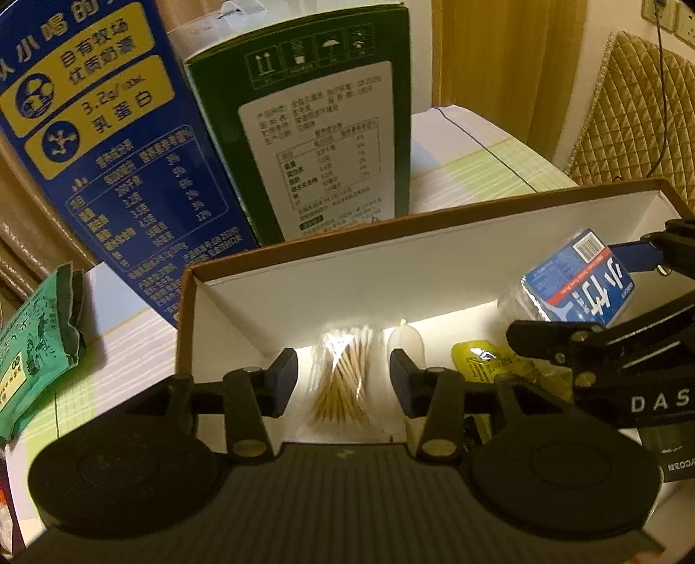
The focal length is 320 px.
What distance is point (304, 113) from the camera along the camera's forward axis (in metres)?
0.16

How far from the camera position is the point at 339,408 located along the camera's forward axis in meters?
0.19

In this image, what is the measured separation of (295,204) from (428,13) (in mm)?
351

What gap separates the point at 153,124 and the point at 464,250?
0.574ft

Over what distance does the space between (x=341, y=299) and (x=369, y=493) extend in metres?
0.15

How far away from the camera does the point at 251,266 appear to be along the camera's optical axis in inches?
6.05

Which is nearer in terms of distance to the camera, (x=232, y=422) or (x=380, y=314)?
(x=232, y=422)

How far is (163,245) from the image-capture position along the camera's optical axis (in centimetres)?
16.9

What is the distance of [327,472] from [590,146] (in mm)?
827

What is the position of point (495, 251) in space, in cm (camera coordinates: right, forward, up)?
(9.1, 18.0, 1.5)

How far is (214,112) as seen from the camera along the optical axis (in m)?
0.13

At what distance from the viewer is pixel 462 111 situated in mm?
409

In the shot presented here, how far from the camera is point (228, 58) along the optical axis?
116mm

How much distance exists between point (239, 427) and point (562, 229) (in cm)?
20.6

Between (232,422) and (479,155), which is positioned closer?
(232,422)

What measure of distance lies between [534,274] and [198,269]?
6.40 inches

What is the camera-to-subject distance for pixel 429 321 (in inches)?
9.36

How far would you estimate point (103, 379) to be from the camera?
23.7 centimetres

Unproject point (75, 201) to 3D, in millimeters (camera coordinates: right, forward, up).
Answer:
(-135, 117, 38)

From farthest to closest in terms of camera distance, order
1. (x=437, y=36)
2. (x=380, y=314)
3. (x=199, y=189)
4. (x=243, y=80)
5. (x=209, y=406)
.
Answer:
(x=437, y=36) > (x=380, y=314) > (x=199, y=189) > (x=243, y=80) > (x=209, y=406)

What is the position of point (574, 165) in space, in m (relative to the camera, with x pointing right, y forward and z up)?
(0.560, 0.609, 0.274)

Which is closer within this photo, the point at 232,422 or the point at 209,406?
the point at 232,422

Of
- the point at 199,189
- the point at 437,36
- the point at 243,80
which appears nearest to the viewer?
the point at 243,80
